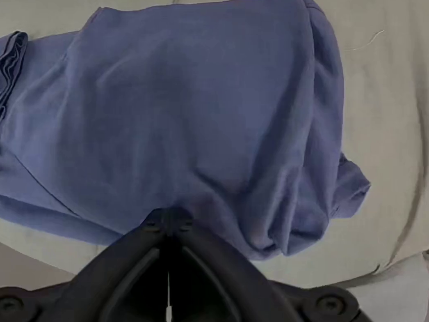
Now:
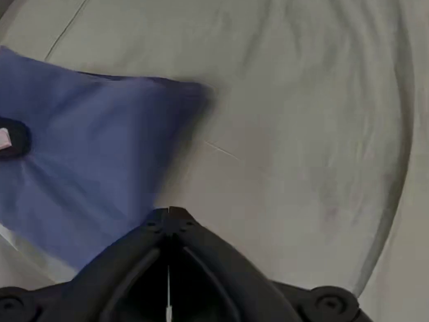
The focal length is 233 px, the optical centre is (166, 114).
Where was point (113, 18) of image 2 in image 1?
out of view
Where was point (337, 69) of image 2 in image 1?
out of view
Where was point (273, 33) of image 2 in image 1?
out of view
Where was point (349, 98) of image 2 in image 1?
[122, 0]
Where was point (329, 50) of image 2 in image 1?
out of view
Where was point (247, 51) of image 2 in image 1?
out of view
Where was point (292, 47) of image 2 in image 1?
out of view
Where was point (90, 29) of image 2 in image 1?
out of view
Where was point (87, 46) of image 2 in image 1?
out of view
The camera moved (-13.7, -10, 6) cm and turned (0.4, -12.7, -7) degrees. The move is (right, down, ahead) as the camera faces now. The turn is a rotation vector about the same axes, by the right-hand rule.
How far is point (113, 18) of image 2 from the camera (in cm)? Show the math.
In image 1: out of view, so can't triangulate
Depth ~ 32.4 cm
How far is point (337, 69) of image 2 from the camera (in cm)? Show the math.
In image 1: out of view, so can't triangulate
Depth ~ 17.0 cm
